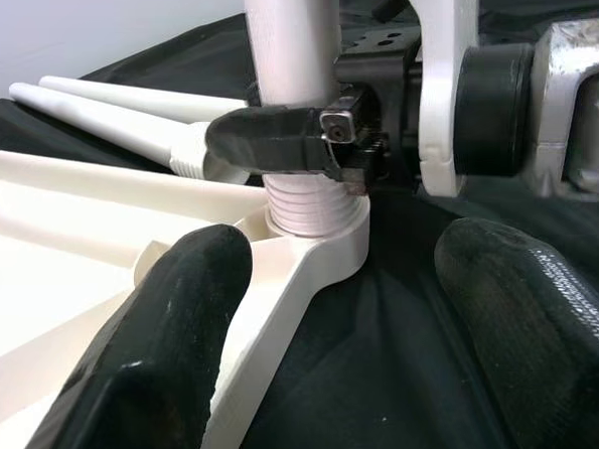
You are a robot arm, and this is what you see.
**If I'm looking through this camera, how far away is the surface at (343, 239)? Roughly is fine. Reply in plain English.**
Around 19 cm.

**Tell me the distance from the camera to the surface at (453, 121). Roughly is fine. Reply in plain English.**
Approximately 12 cm.

**I'm trying to figure out how much farther back the surface at (372, 300) is than the surface at (590, 186). Any idea? Roughly is fine. Reply in plain English.**
About 8 cm further away.

**what depth is the surface at (231, 380) at
Roughly is fine. Reply in plain English.**
Depth: 14 cm.

**Could you check which is nearer to the camera, the surface at (436, 178) or the surface at (348, 220)? Reply in plain English.**
The surface at (436, 178) is the nearer one.

**Quick check: how far is the surface at (231, 380) from the surface at (348, 220)? Roughly is fine. Reply in plain English.**
9 cm

